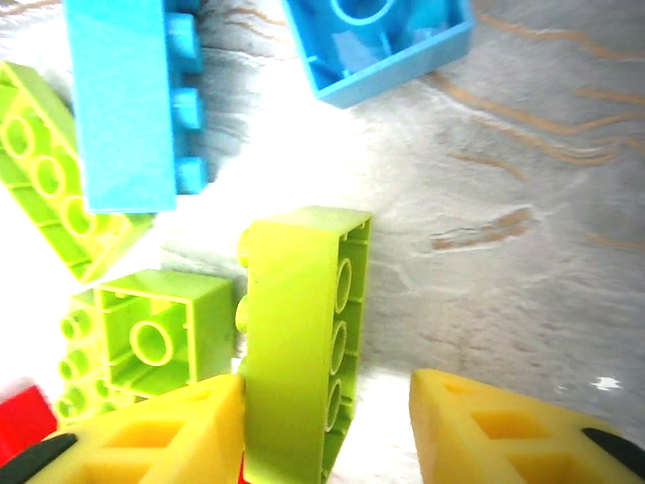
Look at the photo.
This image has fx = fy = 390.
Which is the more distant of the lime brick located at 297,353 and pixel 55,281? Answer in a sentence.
Of the lime brick located at 297,353 and pixel 55,281, the one farther from the camera is pixel 55,281.

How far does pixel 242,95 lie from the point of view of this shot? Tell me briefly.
The camera is separated from pixel 242,95 by 10.8 centimetres.

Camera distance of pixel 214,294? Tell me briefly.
The picture puts pixel 214,294 at a depth of 10.8 centimetres.

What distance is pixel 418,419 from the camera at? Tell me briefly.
From the lens, pixel 418,419 is about 8.9 centimetres away.

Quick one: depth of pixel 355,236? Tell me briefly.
Along the camera's viewing axis, pixel 355,236 is 9.5 centimetres out.

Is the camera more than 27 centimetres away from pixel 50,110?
Nope.

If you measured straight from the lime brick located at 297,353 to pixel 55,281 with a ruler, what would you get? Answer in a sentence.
The lime brick located at 297,353 and pixel 55,281 sit about 11.6 centimetres from each other.

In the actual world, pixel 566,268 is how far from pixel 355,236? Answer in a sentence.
The segment joining pixel 566,268 and pixel 355,236 has a length of 5.0 centimetres.

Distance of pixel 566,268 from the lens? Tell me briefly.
Measured from the camera, pixel 566,268 is 9.1 centimetres away.

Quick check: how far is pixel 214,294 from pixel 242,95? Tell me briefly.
The estimated distance from pixel 242,95 to pixel 214,294 is 5.6 centimetres.

